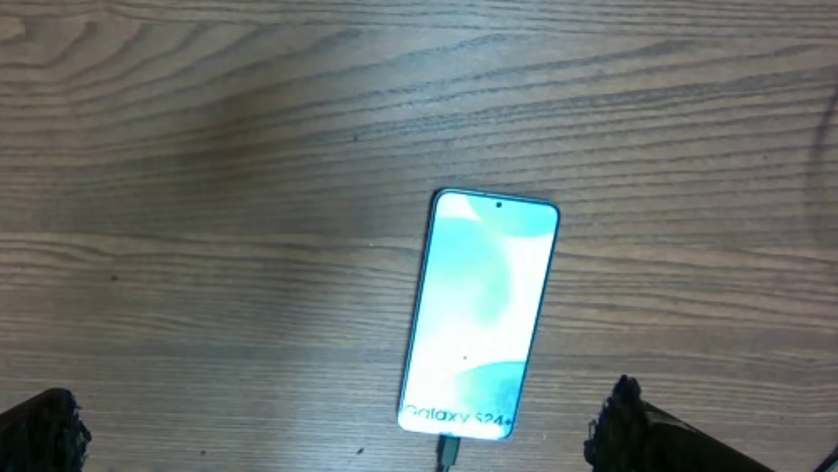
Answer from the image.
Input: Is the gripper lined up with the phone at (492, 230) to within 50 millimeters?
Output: No
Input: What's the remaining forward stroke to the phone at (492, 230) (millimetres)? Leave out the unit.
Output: 216
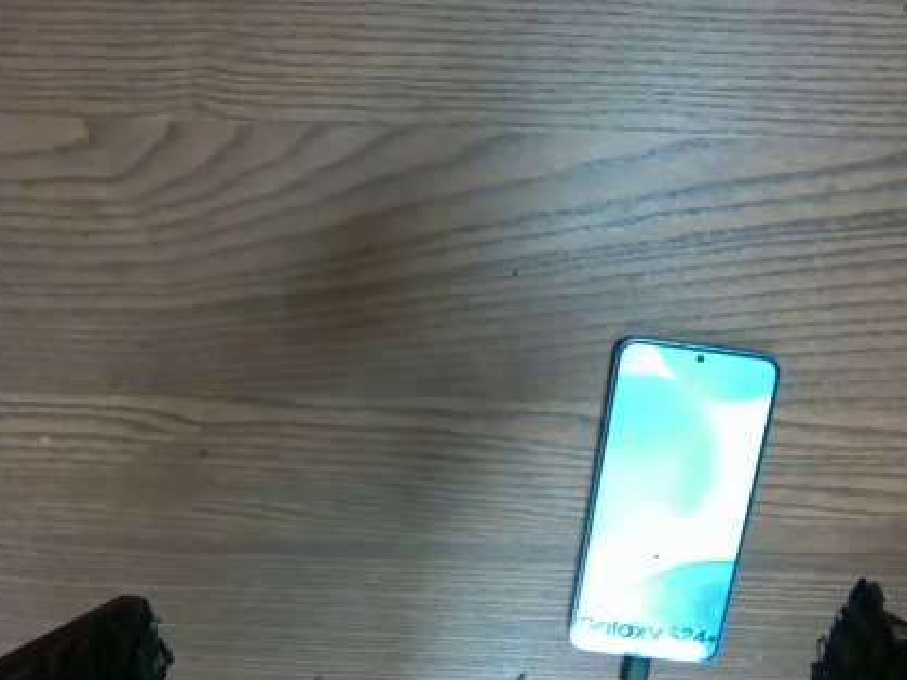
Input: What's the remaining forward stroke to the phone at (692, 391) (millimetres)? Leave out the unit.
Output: 216
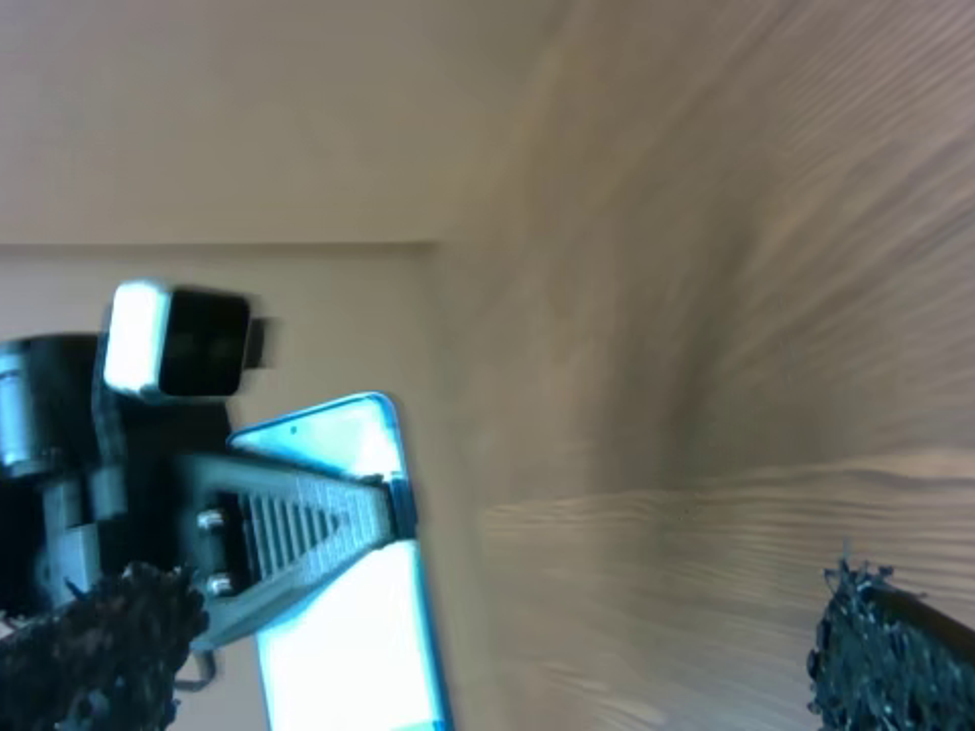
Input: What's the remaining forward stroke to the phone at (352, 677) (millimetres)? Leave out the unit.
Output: 76
